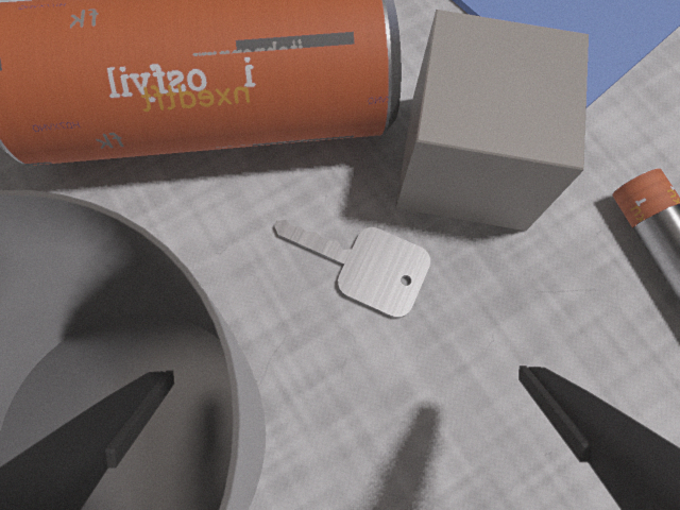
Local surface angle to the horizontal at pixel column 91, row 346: 0°
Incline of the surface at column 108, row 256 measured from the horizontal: 88°
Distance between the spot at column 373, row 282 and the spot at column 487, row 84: 3.0 inches
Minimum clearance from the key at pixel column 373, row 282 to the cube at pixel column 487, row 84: 0.4 inches
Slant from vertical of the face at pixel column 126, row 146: 2°
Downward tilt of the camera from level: 71°
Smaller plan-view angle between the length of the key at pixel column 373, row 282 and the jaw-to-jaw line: 25°
